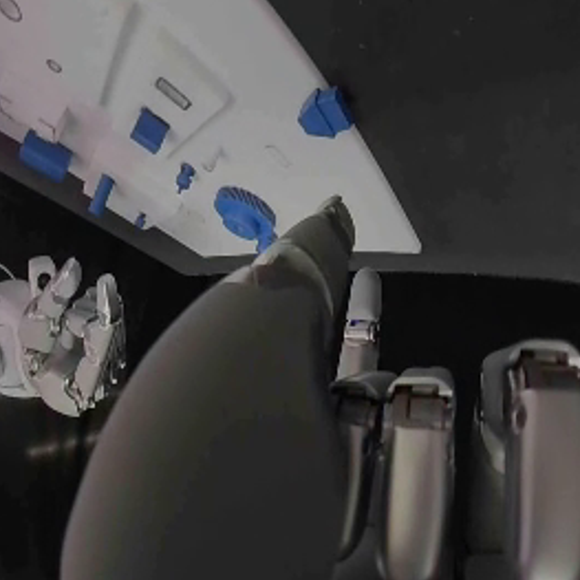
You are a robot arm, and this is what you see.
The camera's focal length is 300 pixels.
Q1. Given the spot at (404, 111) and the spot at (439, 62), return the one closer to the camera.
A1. the spot at (439, 62)

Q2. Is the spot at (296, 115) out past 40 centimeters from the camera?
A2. no

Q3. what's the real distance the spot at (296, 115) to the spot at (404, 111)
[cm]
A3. approximately 6 centimeters

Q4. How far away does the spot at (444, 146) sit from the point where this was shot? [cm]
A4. approximately 14 centimeters

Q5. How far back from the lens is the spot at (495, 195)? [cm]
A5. approximately 15 centimeters

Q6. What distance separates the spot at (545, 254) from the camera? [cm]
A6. approximately 16 centimeters

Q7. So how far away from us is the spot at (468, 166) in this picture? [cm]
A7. approximately 15 centimeters

